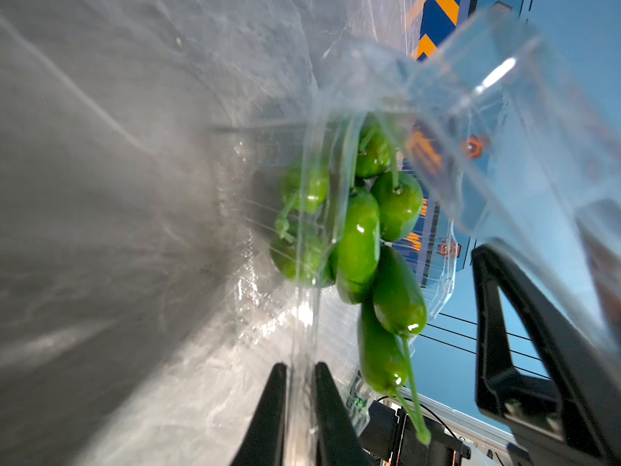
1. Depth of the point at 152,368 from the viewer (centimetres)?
8.5 cm from the camera.
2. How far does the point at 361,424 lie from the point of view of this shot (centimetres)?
Roughly 38.5 cm.
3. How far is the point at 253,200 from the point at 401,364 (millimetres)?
Around 98 mm, point to point.
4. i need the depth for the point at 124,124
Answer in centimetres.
I'd say 6.3 cm.
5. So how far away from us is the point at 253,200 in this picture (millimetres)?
Its depth is about 115 mm.
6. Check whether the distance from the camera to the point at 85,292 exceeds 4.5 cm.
yes
